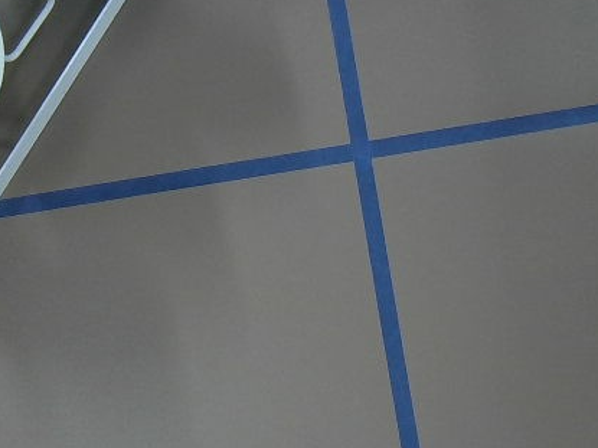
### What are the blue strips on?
The blue strips are on a plain grey surface.

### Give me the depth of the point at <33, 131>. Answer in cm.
36.7cm

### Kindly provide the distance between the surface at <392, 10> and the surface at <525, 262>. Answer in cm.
15.8cm

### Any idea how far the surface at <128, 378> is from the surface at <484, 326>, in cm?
19.7cm

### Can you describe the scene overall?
Two straight blue lines cross on a flat grey surface, dividing it into sections. In the top left corner, part of a pale object with straight bars and a curved edge is in view, with a darker area around it. The rest of the surface is empty.

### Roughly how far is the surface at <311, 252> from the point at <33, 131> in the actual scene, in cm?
16.3cm

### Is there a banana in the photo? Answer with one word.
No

